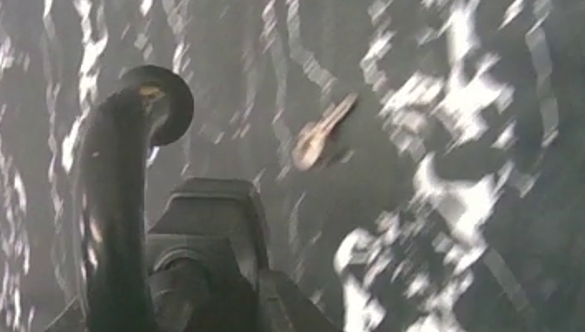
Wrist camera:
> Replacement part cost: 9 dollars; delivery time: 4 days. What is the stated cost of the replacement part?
9 dollars.
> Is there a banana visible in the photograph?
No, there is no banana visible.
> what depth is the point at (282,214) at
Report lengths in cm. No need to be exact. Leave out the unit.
29
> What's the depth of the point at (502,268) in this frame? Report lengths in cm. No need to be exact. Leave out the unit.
23
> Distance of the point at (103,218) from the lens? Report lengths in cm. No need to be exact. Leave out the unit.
10
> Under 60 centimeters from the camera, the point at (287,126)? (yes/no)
Yes
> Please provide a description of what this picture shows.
A dark curved part and a dark blocky part, seen at the lower left, extend over a grey surface with bright, wavy reflections, on which a small, elongated, brownish object lies.
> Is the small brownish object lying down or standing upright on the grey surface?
Lying down.
